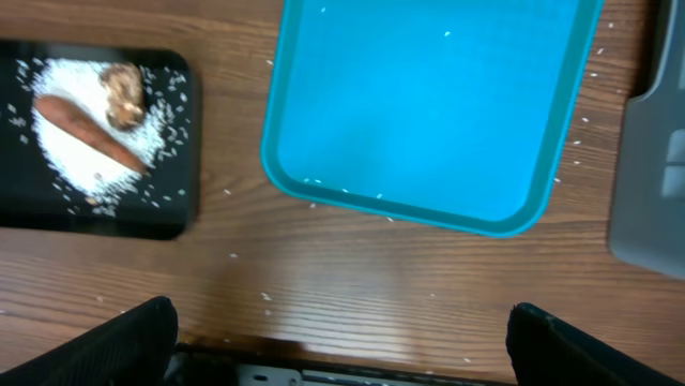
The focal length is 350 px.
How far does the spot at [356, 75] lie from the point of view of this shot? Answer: Approximately 362 mm.
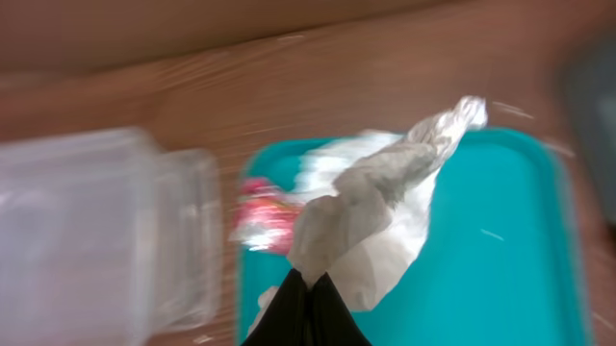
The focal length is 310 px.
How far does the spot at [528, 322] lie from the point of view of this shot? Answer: Approximately 278 mm.
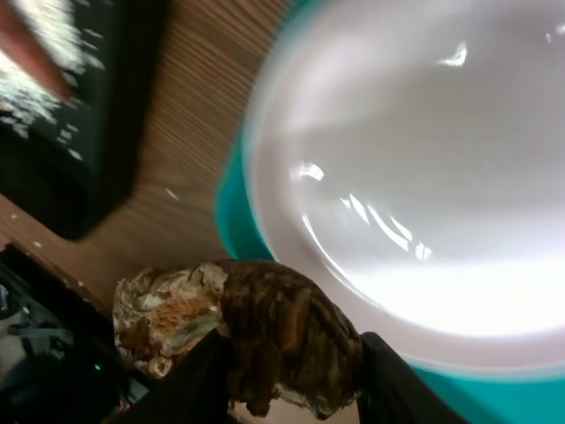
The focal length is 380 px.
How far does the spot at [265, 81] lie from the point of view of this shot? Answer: Approximately 164 mm.
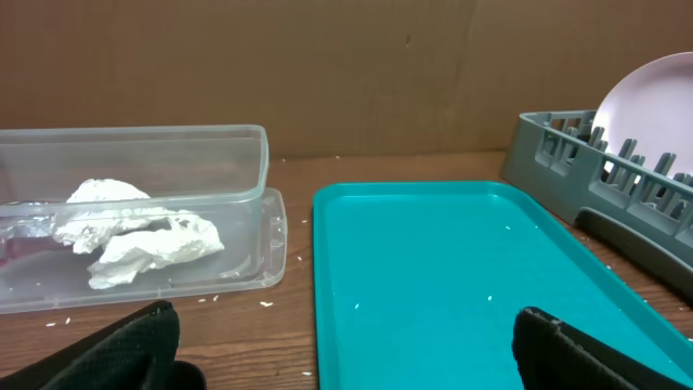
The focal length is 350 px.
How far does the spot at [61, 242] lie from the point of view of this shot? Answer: Approximately 296 mm.
